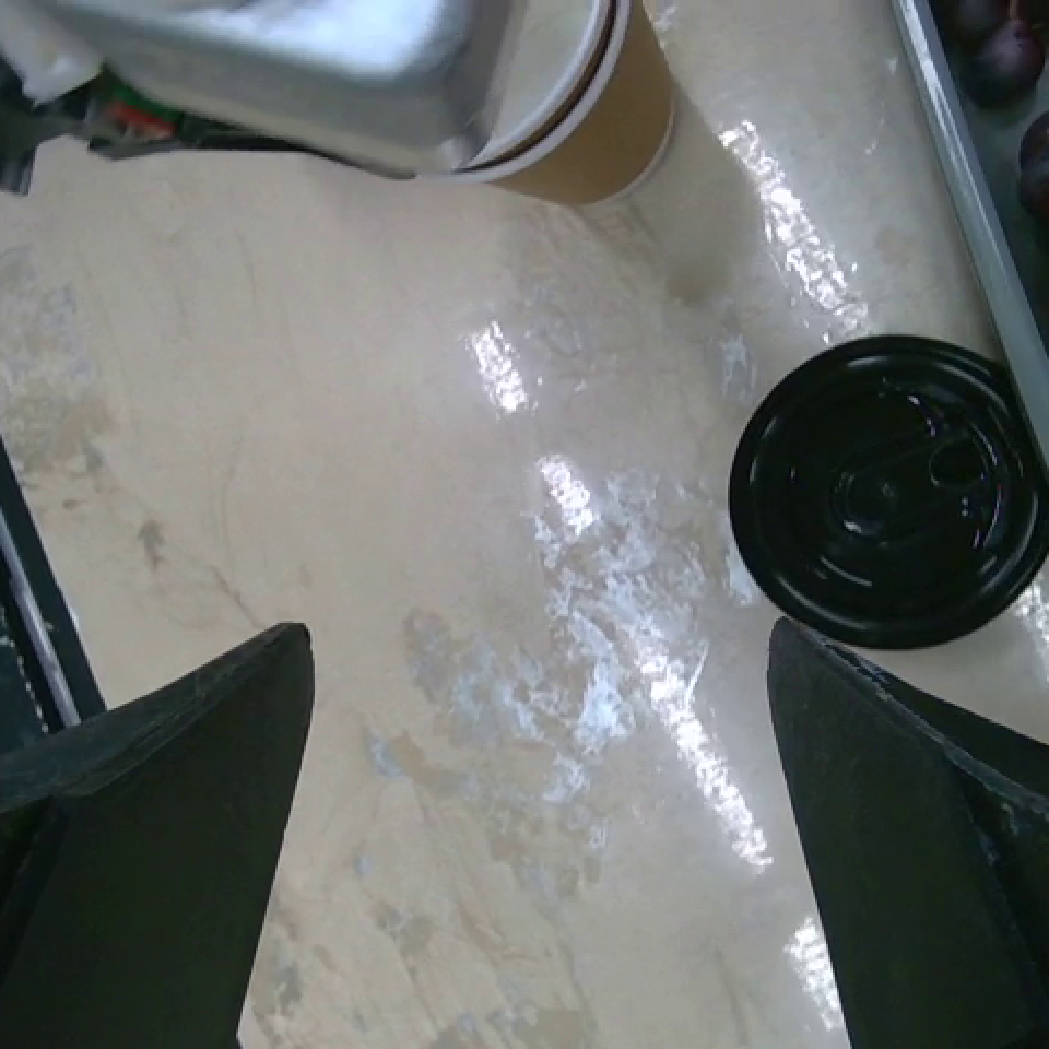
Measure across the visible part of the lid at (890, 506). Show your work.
Physical size ≈ 8.8 cm
Opposite edges: (832, 349), (939, 640)
Apparent size = √((939 - 832)² + (640 - 349)²) = 310 px
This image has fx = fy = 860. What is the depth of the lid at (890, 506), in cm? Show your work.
Depth = focal length × physical size / apparent size = 860 × 8.8 / 310 = 24.4 cm
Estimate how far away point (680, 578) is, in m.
0.307
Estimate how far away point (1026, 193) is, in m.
0.217
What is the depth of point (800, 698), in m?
0.129
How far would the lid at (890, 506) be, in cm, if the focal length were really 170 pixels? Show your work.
Depth = focal length × physical size / apparent size = 170 × 8.8 / 310 = 4.8 cm
